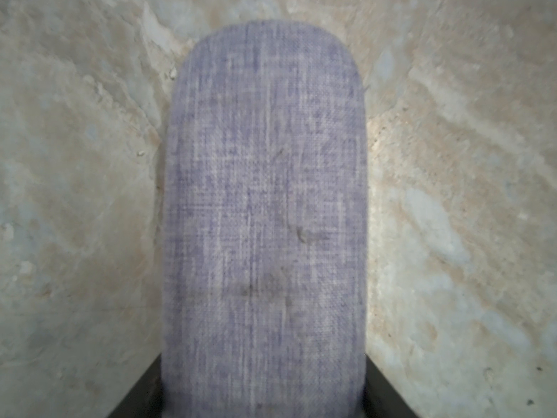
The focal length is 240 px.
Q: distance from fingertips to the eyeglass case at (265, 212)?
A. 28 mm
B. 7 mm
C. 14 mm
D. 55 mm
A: D
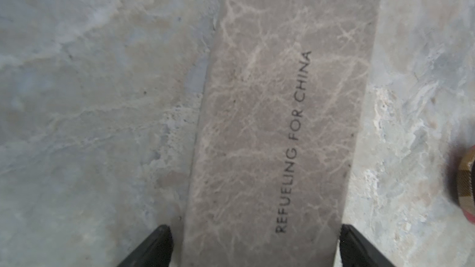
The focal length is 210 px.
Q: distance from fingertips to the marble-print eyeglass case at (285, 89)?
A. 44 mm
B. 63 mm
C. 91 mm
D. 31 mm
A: B
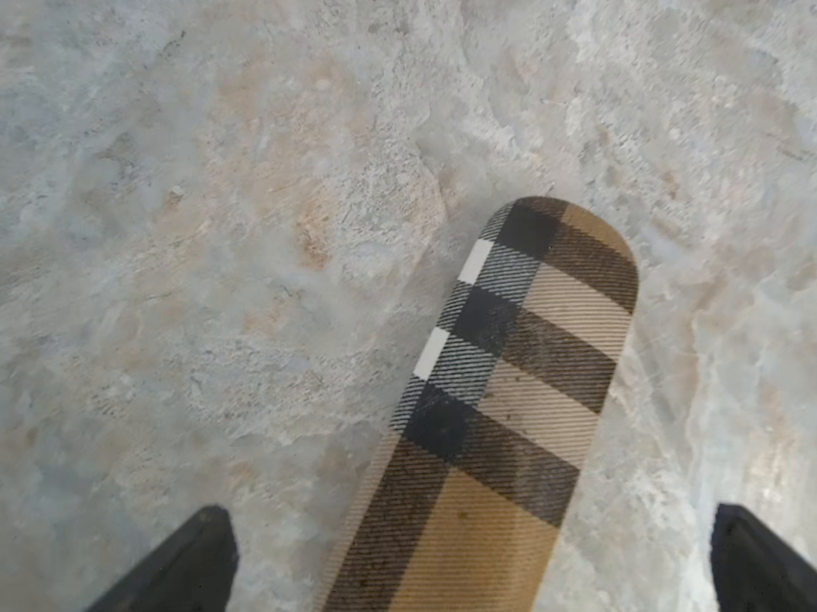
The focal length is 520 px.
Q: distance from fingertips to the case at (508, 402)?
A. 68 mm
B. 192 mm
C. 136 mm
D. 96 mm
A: A
